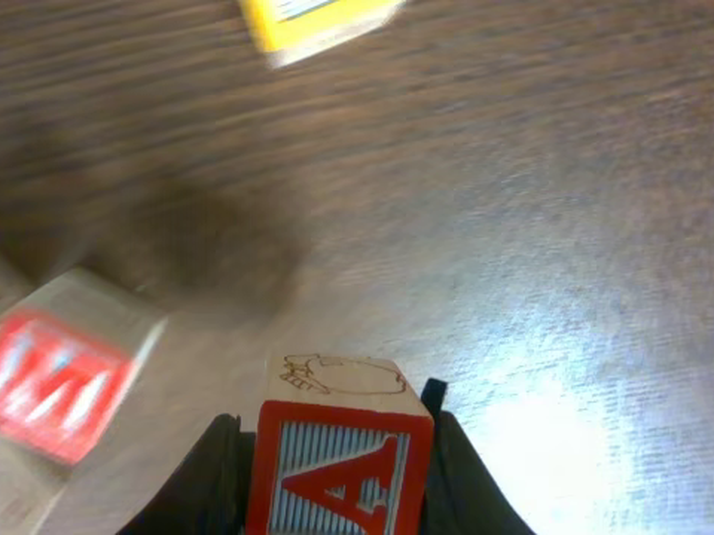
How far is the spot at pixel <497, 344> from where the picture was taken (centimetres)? 15.0 centimetres
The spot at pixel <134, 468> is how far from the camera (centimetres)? 14.8 centimetres
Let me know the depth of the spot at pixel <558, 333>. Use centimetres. 15.2 centimetres
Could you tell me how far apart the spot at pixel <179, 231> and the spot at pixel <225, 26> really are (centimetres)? 5.4 centimetres
